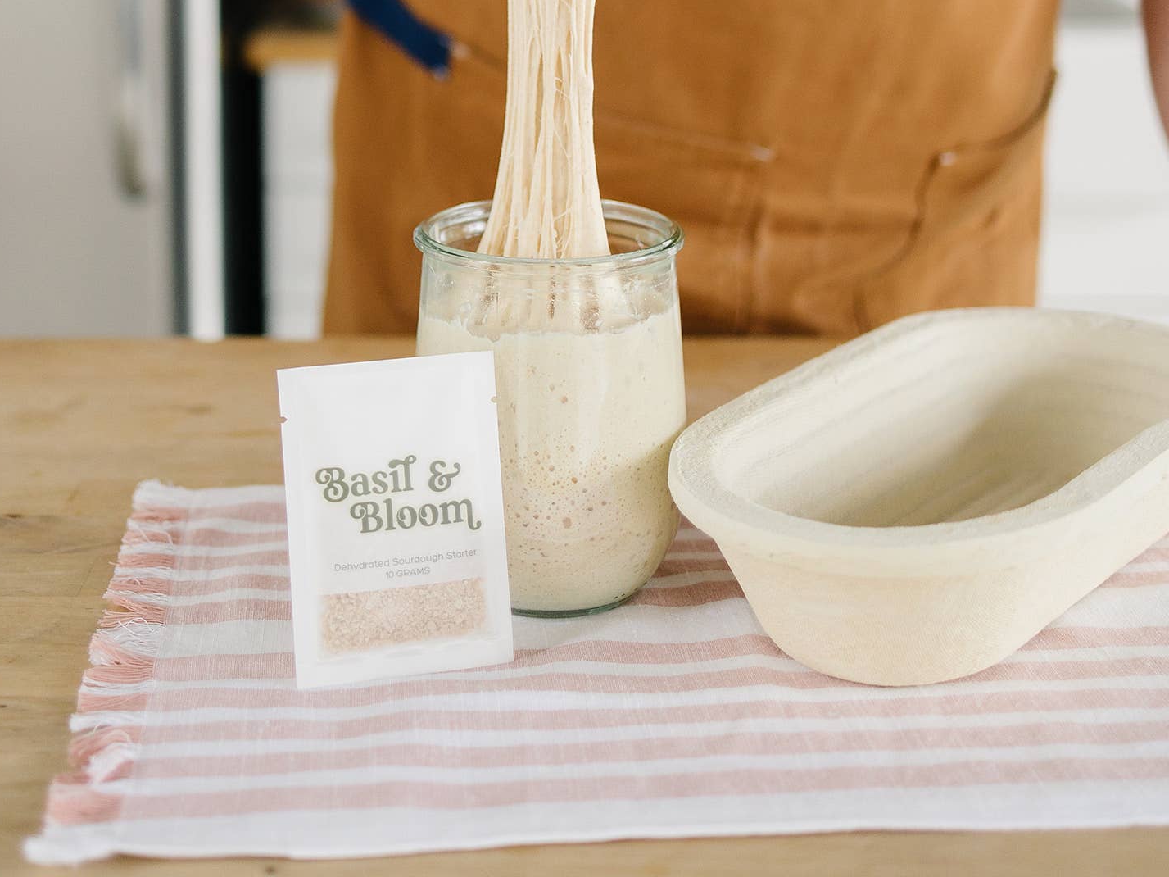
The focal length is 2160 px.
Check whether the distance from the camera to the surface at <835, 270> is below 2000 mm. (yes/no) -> Yes.
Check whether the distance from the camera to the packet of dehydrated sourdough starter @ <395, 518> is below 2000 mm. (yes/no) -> Yes.
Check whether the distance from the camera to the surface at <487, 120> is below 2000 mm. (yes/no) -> Yes.
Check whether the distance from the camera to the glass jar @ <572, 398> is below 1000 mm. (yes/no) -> Yes.
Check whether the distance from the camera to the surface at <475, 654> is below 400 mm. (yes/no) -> No.
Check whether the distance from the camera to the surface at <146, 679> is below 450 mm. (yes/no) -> No.
